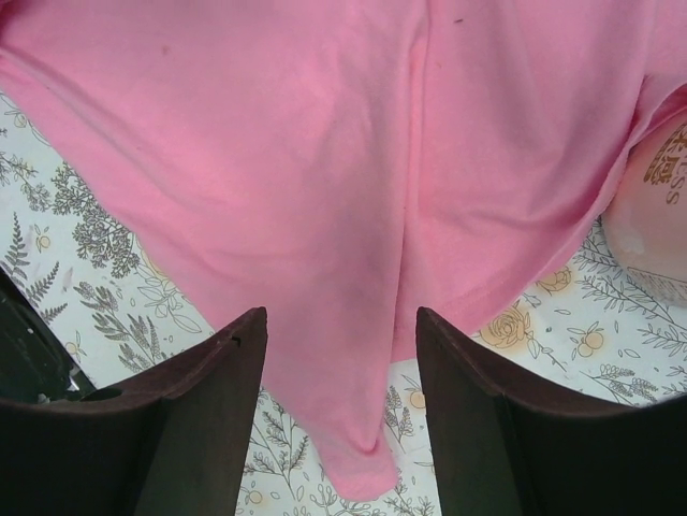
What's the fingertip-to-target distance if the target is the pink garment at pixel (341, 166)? I estimate 11.7 cm.
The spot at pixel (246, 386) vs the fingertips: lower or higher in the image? The spot at pixel (246, 386) is lower in the image.
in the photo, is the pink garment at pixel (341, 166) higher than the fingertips Yes.
